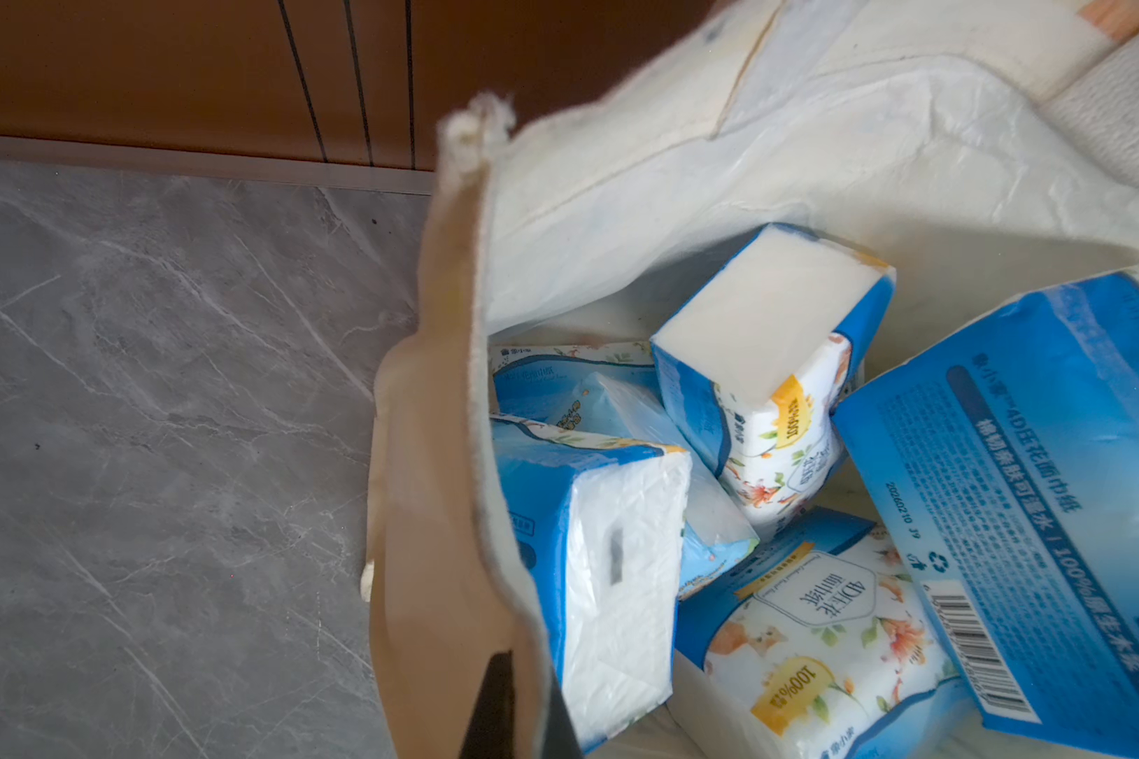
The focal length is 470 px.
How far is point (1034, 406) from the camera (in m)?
0.152
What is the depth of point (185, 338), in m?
0.335
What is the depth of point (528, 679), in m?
0.078
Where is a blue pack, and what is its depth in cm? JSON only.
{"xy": [1029, 444], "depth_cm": 15.6}
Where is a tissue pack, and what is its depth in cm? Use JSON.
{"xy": [595, 491], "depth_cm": 13.5}
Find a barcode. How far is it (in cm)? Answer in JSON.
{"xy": [992, 680], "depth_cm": 18.7}
